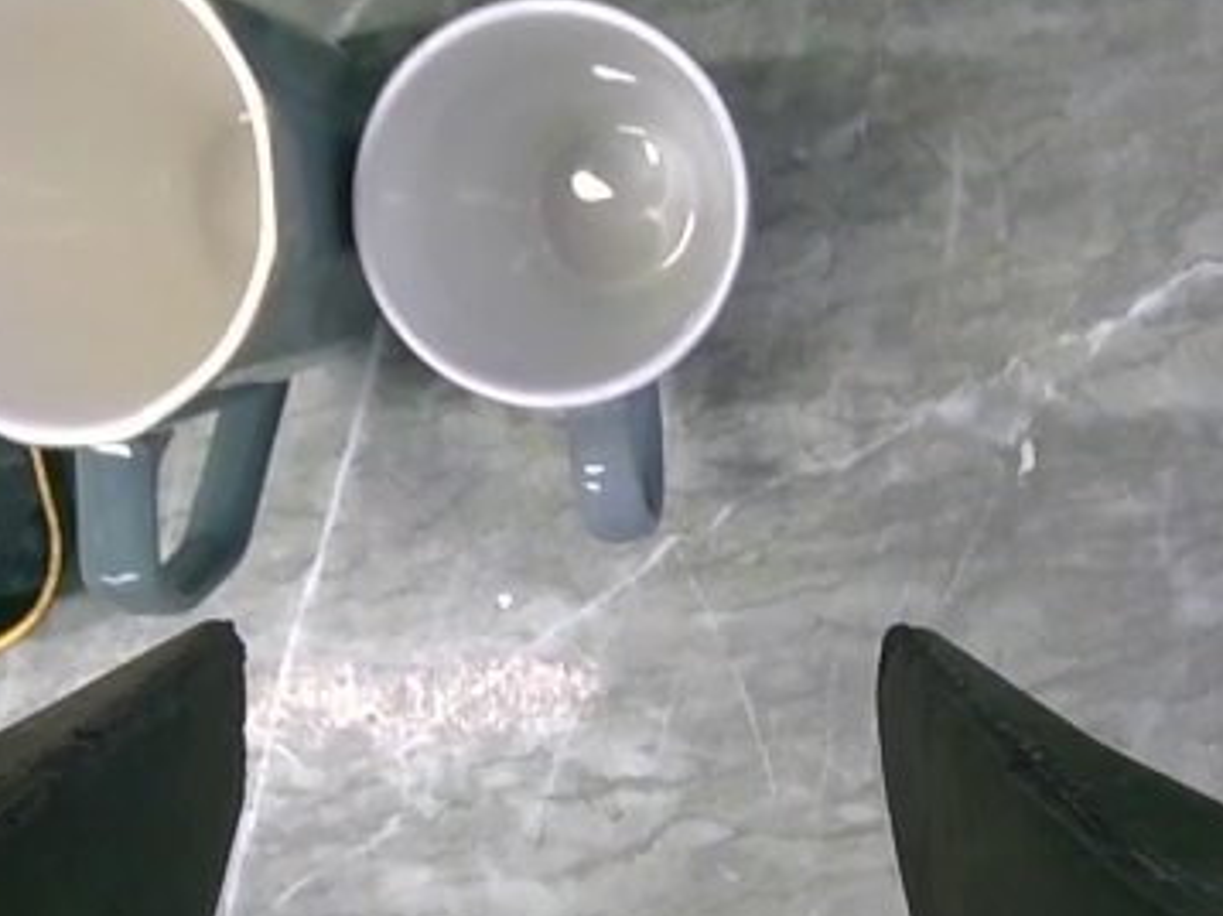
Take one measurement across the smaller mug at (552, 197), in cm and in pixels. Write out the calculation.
Physical size ≈ 6.8 cm
Edge pixels: (489, 393), (614, 7)
Apparent size = √((614 - 489)² + (393 - 7)²) = 406 px
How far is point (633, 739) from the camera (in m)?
0.337
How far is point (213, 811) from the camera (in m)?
0.137
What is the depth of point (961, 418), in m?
0.309
